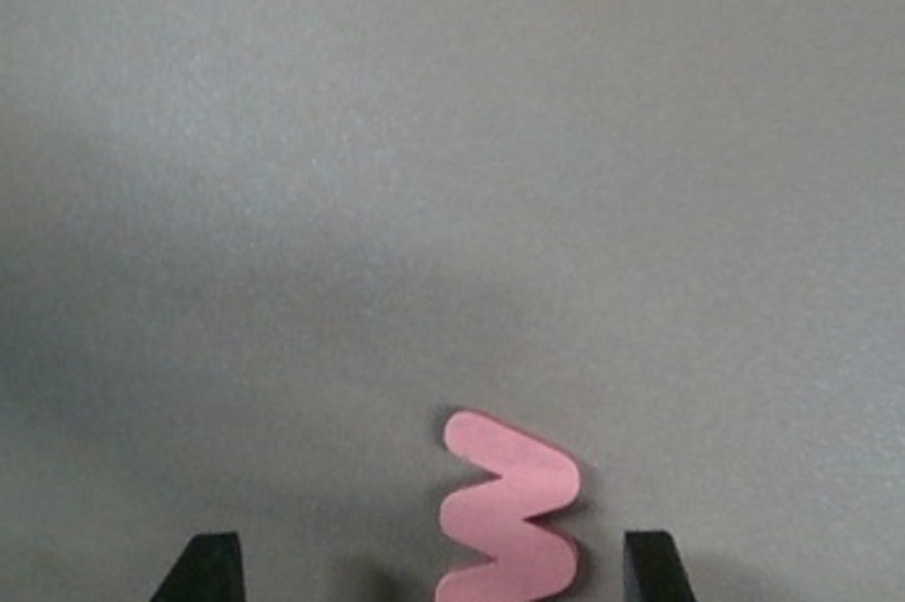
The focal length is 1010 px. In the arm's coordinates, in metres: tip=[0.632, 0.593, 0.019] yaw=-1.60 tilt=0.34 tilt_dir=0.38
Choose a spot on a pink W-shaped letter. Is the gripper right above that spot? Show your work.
Pink W-shaped letter: pixel (535, 564)
Where the gripper would land: (452, 555)
Error right in the image ≈ 0.016 m
Error up in the image ≈ -0.001 m
Image right, in the arm's axes = (cos(yaw), sin(yaw)) = (cos(-1.60), sin(-1.60)) = (-0.029, -1.000)
Image up, in the arm's axes = (-sin(yaw), cos(yaw)) = (1.000, -0.029)
Move = error right * image right + error up * image up = 0.016 * (-0.029, -1.000) + (-0.001) * (1.000, -0.029) = (-0.001, -0.016) m
New position = tip + move = (0.632, 0.593) + (-0.001, -0.016) = (0.631, 0.577) m
Length of the move = sqrt((-0.001)^2 + (-0.016)^2) = 0.016 m
Lined up (within 0.02 m)? 0.016 < 0.02, so yes
